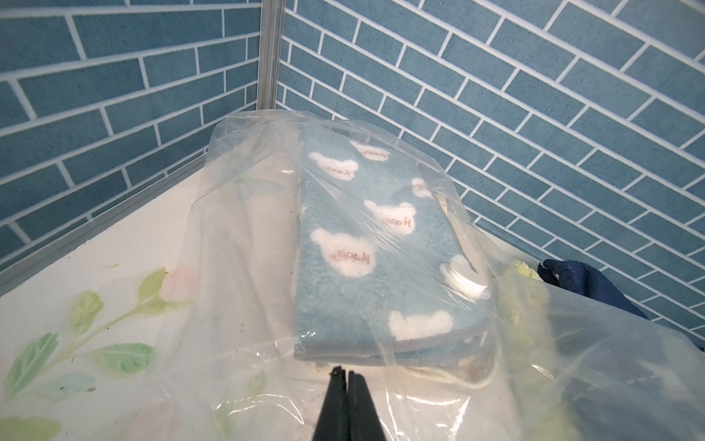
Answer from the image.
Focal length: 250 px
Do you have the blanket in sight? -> Yep.
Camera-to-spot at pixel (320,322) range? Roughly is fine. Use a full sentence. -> Along the camera's viewing axis, the spot at pixel (320,322) is 8 in out.
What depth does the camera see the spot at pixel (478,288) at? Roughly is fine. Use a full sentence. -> The estimated depth of the spot at pixel (478,288) from the camera is 11 in.
